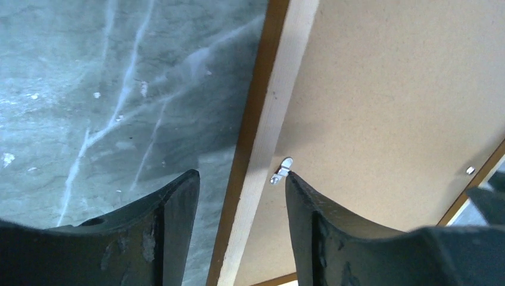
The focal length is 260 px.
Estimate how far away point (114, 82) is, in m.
0.116
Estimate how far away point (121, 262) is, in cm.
6.3
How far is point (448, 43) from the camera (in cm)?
17.7
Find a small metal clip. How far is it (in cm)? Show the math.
Position in the image: (274, 180)
Edge pixels: (273, 184), (292, 157)
Size in the image = √((292 - 273)² + (184 - 157)²) = 33 px
Physical size ≈ 2.4 cm
Depth = focal length × physical size / size in the image = 260 × 2.4 / 33 = 18.9 cm
